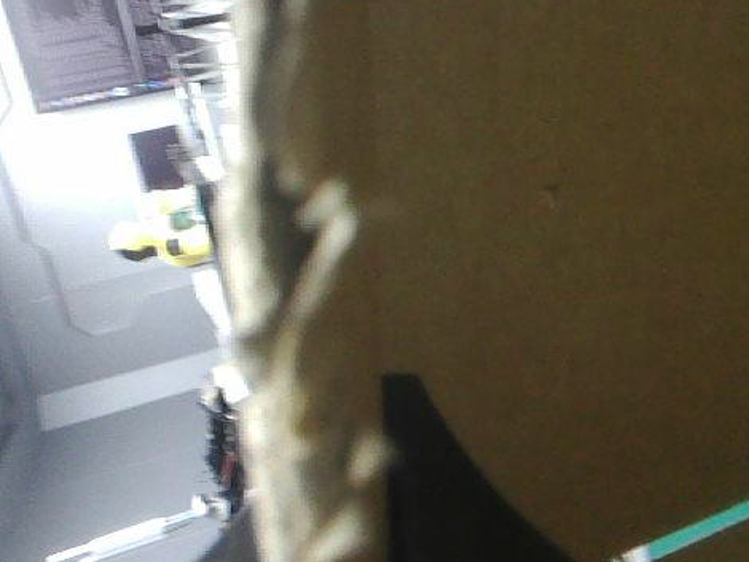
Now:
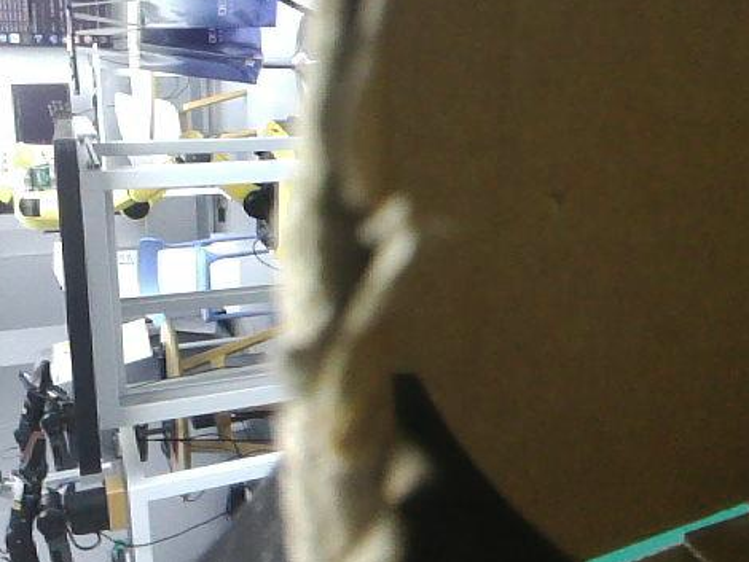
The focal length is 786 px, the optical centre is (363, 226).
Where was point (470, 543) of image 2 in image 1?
on the gripper
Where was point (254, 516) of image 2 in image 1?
on the gripper
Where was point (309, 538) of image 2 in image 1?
on the gripper
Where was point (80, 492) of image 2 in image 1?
hidden
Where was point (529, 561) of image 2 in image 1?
on the gripper
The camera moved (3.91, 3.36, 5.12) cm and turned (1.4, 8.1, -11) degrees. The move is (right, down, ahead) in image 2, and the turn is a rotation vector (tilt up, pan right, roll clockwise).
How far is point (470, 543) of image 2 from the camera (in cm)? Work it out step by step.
In image 1: it moves with the camera, so can't triangulate
Estimated depth ~ 7.3 cm
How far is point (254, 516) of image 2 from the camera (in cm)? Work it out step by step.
In image 1: it moves with the camera, so can't triangulate
Estimated depth ~ 8.0 cm
